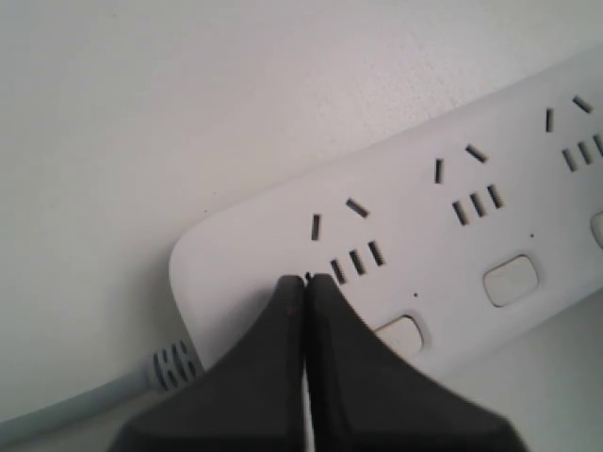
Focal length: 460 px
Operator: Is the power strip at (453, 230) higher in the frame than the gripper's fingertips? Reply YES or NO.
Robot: YES
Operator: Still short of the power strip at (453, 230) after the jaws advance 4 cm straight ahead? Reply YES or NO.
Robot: NO
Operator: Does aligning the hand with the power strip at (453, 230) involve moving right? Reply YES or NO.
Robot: YES
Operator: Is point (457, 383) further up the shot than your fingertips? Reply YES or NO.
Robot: NO
